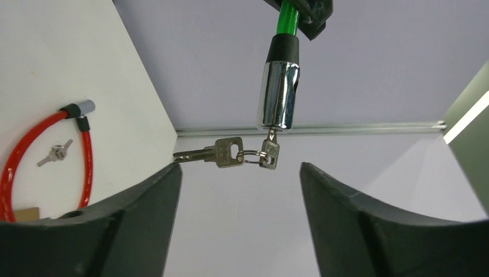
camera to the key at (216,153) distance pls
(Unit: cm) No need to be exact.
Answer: Roughly 14 centimetres.
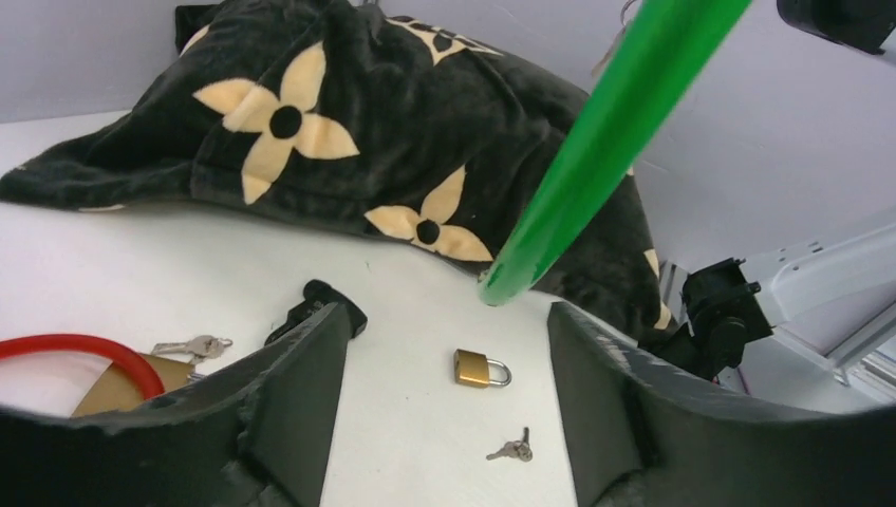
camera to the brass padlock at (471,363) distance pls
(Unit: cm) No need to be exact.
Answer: Roughly 45 centimetres.
